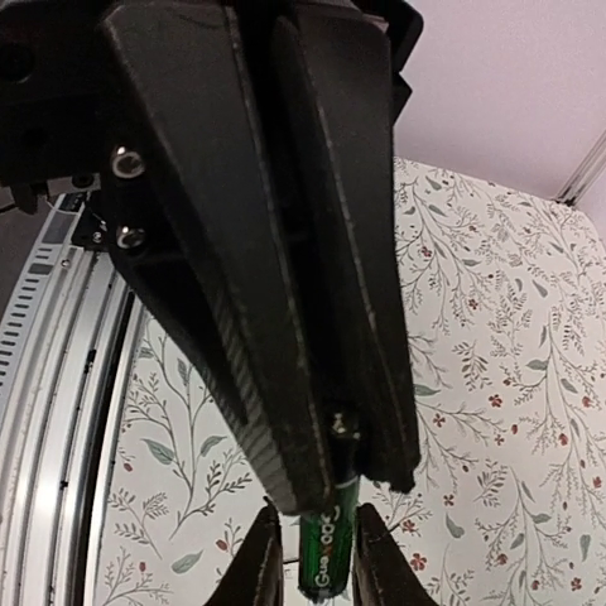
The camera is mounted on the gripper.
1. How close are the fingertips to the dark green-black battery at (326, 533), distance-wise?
I'd put it at 3.3cm.
